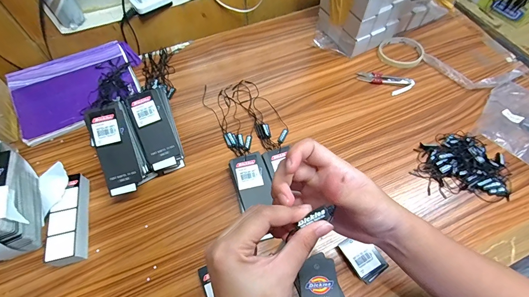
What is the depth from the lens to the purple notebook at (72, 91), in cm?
52.7
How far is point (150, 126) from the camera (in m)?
0.434
